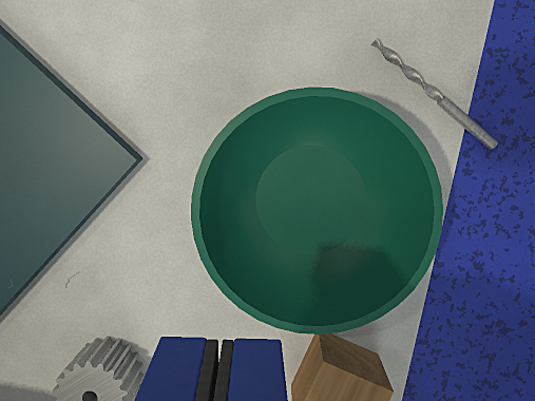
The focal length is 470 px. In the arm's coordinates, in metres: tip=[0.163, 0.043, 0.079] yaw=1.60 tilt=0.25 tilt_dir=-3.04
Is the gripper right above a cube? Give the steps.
Cube: at (340, 382)
Spot straight below the gripper: (249, 248)
Error right in the picture ~ 0.035 m
Error up in the picture ~ -0.044 m
Picture right, in the arm's axes = (cos(yaw), sin(yaw)) = (cos(1.60), sin(1.60)) = (-0.029, 1.000)
Picture up, in the arm's axes = (-sin(yaw), cos(yaw)) = (-1.000, -0.029)
Move = error right * picture right + error up * picture up = 0.035 * (-0.029, 1.000) + (-0.044) * (-1.000, -0.029) = (0.043, 0.036) m
Target = tip + move = (0.163, 0.043) + (0.043, 0.036) = (0.206, 0.079) m
Distance to move = sqrt(0.043**2 + 0.036**2) = 0.056 m
Lined up (within 0.02 m)? 0.056 >= 0.02, so no
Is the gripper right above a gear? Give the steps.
Gear: at (100, 376)
Spot straight below the gripper: (249, 248)
Error right in the picture ~ -0.055 m
Error up in the picture ~ -0.048 m
Picture right, in the arm's axes = (cos(yaw), sin(yaw)) = (cos(1.60), sin(1.60)) = (-0.029, 1.000)
Picture up, in the arm's axes = (-sin(yaw), cos(yaw)) = (-1.000, -0.029)
Move = error right * picture right + error up * picture up = -0.055 * (-0.029, 1.000) + (-0.048) * (-1.000, -0.029) = (0.050, -0.054) m
Target = tip + move = (0.163, 0.043) + (0.050, -0.054) = (0.213, -0.011) m
Distance to move = sqrt(0.050**2 + (-0.054)**2) = 0.074 m
Lined up (within 0.02 m)? 0.074 >= 0.02, so no
